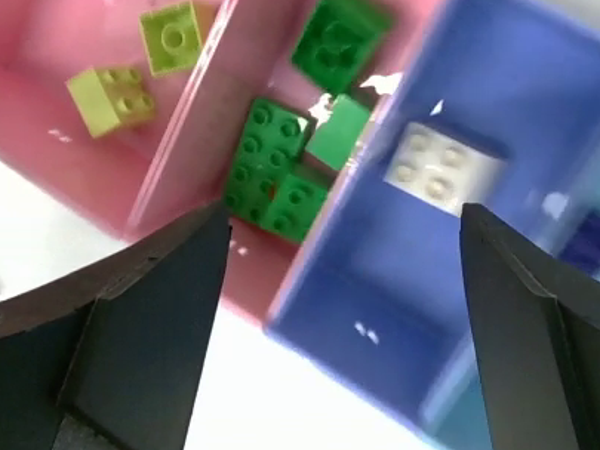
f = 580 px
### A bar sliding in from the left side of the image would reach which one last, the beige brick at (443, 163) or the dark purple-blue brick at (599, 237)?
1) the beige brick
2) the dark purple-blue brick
2)

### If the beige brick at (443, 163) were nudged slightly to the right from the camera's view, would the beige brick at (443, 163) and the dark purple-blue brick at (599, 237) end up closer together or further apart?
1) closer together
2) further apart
1)

